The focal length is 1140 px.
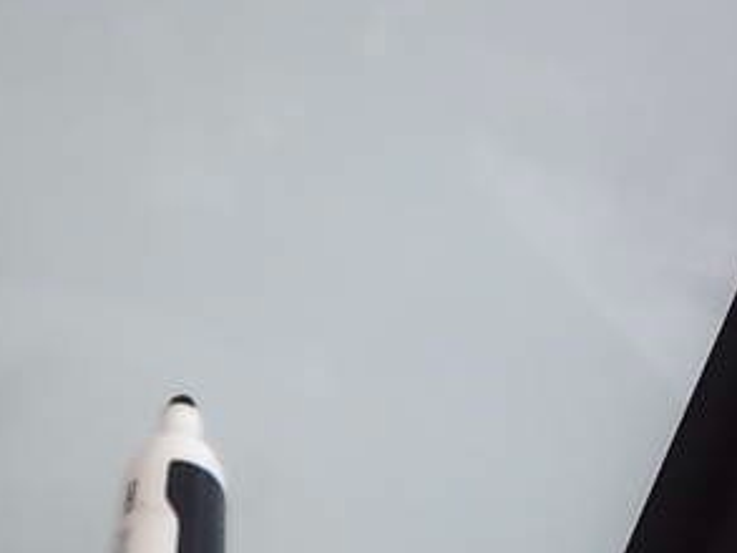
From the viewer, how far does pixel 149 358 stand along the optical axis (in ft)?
1.032

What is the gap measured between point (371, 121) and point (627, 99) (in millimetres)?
64

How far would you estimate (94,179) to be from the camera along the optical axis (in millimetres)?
302

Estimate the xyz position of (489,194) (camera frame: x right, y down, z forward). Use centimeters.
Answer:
(3.1, -2.1, 30.7)

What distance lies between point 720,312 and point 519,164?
6.9 centimetres

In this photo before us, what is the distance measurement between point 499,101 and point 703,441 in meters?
0.110

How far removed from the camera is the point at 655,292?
31.7cm

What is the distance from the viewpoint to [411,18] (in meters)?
0.295

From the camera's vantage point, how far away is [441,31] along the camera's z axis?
0.972 feet

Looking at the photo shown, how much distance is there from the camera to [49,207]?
11.95 inches

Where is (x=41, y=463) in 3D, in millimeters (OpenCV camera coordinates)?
(-95, 54, 322)

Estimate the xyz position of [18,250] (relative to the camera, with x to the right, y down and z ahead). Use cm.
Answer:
(-9.5, -0.8, 30.6)

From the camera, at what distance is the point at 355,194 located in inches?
12.03

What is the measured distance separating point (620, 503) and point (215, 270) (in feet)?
0.440

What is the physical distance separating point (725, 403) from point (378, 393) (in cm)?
9.3

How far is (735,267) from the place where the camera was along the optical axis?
0.316 m

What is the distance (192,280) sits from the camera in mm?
309

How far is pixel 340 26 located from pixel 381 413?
10.5 cm
